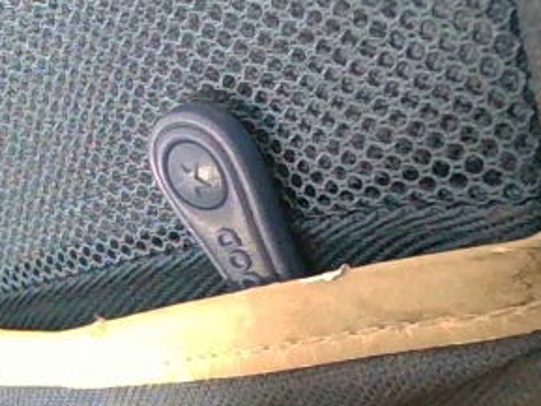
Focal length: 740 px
How far is the spot at pixel (510, 130) to the spot at pixel (354, 141) (cm)? Answer: 1.4 cm
What's the range from the camera to the spot at pixel (240, 229) (cm)? Answer: 7.4 cm
Along the viewing direction, how far away is the spot at pixel (354, 141) (cm)? Answer: 7.0 cm
How far does the camera sit from the spot at pixel (313, 189) (cm)? Answer: 7.4 cm
Give me the depth of the spot at pixel (322, 152). In cm, please. Answer: 7.1 cm
Is the separation between the spot at pixel (87, 79) and the camera under 20 cm? Reply YES or NO. Answer: YES
Report the depth value at the spot at pixel (528, 77). In cm, please. Answer: 6.3 cm
How far does the spot at pixel (510, 130) lie from the point of view of this shot (cm)? Answer: 6.4 cm
